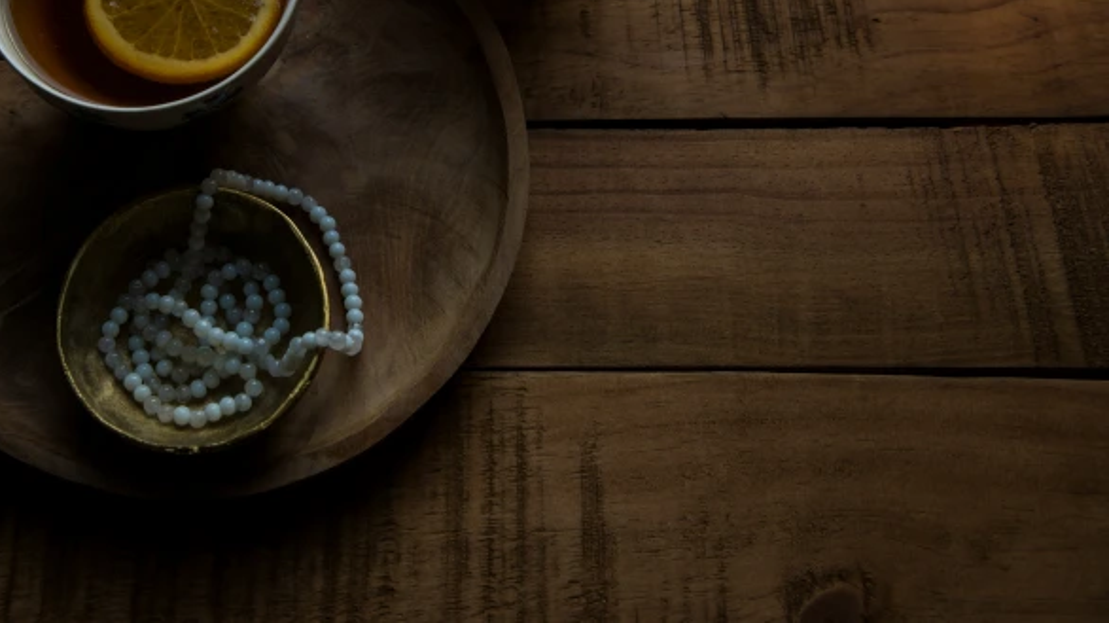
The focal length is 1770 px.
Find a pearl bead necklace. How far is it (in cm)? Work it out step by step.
Pixel: (218, 319)
Endpoints: (127, 391), (337, 226)
Size in the image = sqrt((337 - 127)^2 + (391 - 226)^2) = 267 px
Real size: about 9.2 cm
Depth = focal length * real size / size in the image = 1770 * 9.2 / 267 = 61.0 cm
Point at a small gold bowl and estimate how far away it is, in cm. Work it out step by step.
Pixel: (129, 264)
Endpoints: (72, 387), (296, 226)
Size in the image = sqrt((296 - 72)^2 + (387 - 226)^2) = 276 px
Real size: about 9.5 cm
Depth = focal length * real size / size in the image = 1770 * 9.5 / 276 = 60.9 cm
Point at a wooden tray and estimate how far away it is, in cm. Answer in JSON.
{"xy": [309, 124], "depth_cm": 64.2}
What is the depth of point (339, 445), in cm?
59.7
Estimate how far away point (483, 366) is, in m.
0.621
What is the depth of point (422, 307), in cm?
61.9
